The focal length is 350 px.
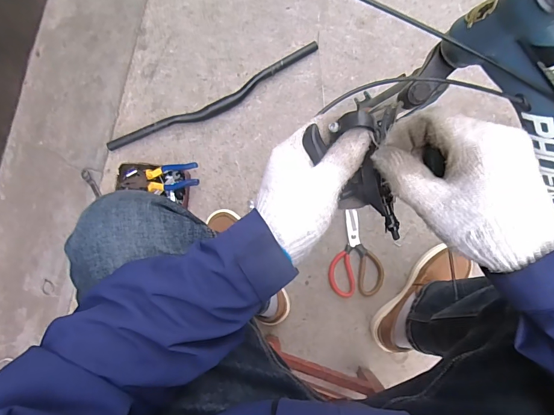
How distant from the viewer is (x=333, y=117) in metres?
0.321

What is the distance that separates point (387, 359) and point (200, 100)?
2.430ft

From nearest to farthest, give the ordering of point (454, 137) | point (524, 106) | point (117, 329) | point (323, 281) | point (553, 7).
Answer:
point (454, 137), point (117, 329), point (553, 7), point (524, 106), point (323, 281)

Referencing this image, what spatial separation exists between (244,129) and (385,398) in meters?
0.622

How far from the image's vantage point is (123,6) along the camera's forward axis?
866 mm

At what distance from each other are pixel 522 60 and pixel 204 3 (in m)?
0.743

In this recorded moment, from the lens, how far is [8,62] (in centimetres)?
80.0

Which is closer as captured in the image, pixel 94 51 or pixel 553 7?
pixel 553 7

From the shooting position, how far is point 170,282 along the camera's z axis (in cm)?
28.7

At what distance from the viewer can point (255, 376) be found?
1.305 ft

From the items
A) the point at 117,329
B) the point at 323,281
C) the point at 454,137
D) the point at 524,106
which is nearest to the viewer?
the point at 454,137

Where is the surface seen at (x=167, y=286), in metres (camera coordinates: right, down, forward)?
(-0.089, 0.064, 0.285)

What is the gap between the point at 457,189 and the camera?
0.248m

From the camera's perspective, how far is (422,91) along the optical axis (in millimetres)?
443

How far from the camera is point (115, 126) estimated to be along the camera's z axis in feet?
2.781

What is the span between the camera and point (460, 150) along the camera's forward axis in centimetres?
24.5

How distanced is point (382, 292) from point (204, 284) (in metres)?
0.611

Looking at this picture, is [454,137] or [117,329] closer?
[454,137]

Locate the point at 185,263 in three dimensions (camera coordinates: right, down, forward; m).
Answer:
(-0.075, 0.045, 0.289)

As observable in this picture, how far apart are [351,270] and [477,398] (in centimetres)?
44.1

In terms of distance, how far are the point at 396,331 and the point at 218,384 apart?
17.34 inches

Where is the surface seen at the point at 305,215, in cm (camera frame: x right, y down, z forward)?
(2.3, 0.6, 28.8)
